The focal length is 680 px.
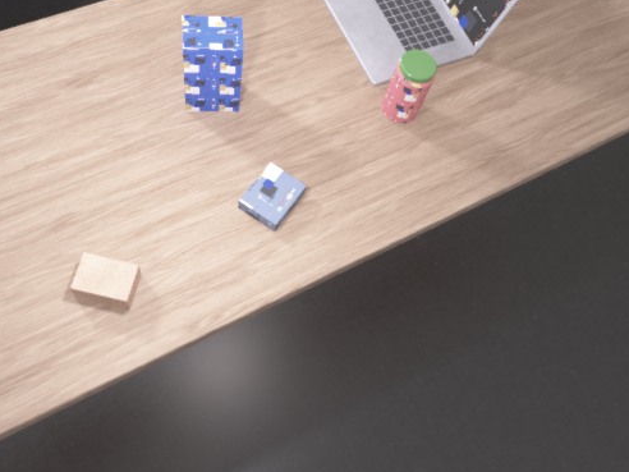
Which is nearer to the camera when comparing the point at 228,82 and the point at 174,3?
the point at 228,82

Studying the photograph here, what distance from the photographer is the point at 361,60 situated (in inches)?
51.53

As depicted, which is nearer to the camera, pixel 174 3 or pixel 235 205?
pixel 235 205

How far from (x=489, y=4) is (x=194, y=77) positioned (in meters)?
0.587

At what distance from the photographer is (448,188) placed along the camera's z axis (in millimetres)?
1232

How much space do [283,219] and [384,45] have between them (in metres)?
0.435

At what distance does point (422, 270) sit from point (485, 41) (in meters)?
0.787

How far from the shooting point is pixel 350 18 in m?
1.348

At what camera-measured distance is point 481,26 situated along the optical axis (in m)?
1.326

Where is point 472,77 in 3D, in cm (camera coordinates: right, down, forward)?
(31.4, -31.5, 134.7)

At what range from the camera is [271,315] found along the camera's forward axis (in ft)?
6.020

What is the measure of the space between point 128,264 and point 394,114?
1.796ft

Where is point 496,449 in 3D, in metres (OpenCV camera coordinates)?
(0.476, 0.558, 1.773)

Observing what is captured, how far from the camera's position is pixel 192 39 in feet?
3.517

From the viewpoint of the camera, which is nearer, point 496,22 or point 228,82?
point 228,82

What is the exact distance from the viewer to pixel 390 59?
1.320m

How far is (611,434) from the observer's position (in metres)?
1.835
